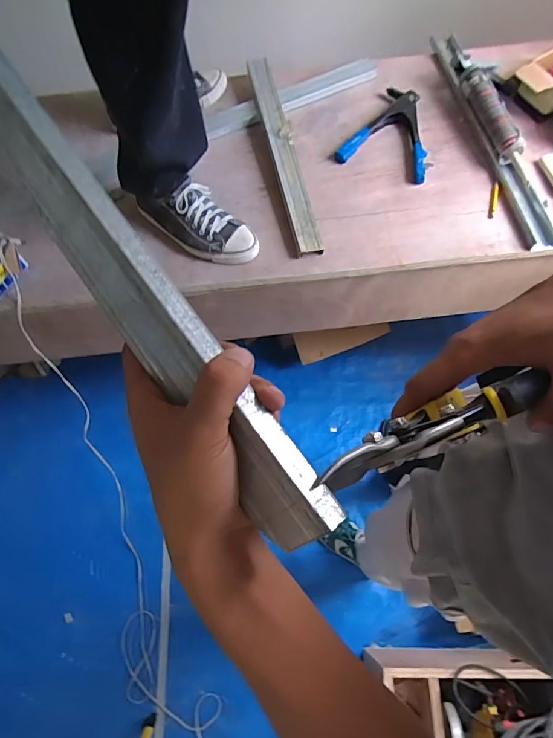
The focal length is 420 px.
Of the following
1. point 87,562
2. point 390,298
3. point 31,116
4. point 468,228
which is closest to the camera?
point 31,116

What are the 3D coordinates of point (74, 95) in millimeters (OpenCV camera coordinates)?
(-518, -687, 1125)

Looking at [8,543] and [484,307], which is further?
[8,543]

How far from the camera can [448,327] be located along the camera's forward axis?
1.546 meters

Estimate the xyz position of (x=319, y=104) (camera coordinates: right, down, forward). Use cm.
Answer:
(9.4, -60.3, 106.1)

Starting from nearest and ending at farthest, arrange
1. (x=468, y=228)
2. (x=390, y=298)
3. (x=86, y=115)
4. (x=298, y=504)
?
(x=298, y=504), (x=468, y=228), (x=390, y=298), (x=86, y=115)

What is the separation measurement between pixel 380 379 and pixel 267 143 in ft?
2.847

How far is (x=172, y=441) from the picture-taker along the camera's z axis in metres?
0.199

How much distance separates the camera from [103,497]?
135.5cm

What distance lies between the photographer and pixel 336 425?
1.482 meters

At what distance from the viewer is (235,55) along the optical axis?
3.619ft

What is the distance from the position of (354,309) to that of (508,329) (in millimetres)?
746

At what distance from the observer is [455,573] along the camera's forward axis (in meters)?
0.387

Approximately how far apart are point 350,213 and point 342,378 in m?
0.725

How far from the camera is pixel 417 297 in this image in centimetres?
102.6

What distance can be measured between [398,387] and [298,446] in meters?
0.426

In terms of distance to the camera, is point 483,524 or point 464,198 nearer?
point 483,524

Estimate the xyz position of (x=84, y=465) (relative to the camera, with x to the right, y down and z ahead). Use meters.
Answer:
(-0.663, 0.333, 1.394)

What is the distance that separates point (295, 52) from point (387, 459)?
1.248 m

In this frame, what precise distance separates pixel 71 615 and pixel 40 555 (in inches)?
8.72

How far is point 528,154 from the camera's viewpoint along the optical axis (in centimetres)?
96.2

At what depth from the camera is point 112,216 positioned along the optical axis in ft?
0.780

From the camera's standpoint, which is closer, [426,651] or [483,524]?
[483,524]
